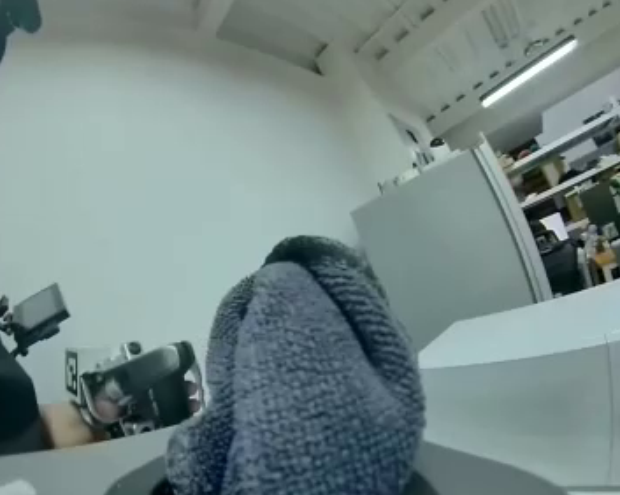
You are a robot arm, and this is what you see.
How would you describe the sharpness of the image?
Somewhat soft and blurry

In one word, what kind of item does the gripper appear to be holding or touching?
Cloth

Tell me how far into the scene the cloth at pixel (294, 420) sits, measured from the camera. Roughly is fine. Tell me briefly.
The cloth at pixel (294, 420) sits about 0.05 metres away.

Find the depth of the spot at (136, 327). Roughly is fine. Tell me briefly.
It's 0.55 metres away.

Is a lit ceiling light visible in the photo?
Yes, one is visible.

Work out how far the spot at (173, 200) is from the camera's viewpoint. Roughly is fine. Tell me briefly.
0.75 metres from the camera.

